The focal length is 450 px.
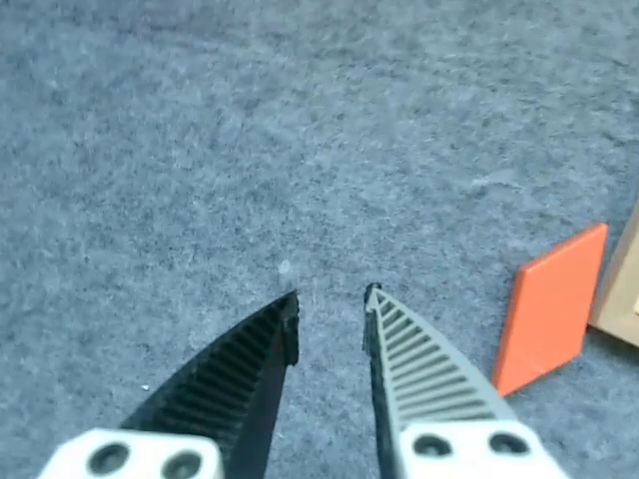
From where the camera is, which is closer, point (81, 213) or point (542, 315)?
point (542, 315)

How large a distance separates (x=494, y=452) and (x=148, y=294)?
14.7 cm

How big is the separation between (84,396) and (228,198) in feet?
0.323

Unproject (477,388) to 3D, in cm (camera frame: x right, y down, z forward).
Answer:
(3.1, 2.9, 8.8)

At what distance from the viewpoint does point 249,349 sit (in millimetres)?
107

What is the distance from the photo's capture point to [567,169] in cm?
17.3

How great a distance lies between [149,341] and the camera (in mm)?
182

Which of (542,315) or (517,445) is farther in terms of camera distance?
(542,315)

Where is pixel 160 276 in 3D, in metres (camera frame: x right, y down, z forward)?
(-0.064, 0.015, 0.183)

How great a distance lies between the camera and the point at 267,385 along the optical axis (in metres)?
0.105

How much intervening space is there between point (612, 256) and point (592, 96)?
0.062m

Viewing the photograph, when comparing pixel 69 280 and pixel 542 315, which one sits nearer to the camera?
pixel 542 315

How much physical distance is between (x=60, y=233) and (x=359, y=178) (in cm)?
12.6

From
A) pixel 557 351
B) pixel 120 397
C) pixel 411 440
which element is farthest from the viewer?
pixel 120 397

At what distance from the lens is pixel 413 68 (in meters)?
0.180

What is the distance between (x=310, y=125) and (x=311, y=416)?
11.5 centimetres

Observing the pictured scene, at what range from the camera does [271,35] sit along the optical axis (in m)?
0.187

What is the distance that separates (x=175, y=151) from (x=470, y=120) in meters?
0.120

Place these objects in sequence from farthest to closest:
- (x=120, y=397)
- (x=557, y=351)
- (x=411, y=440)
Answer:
(x=120, y=397), (x=557, y=351), (x=411, y=440)

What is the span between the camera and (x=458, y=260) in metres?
0.174

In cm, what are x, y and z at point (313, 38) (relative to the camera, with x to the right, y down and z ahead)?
(-0.2, -8.3, 18.5)

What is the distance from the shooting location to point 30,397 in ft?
0.603

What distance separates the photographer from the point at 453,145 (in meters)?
0.177
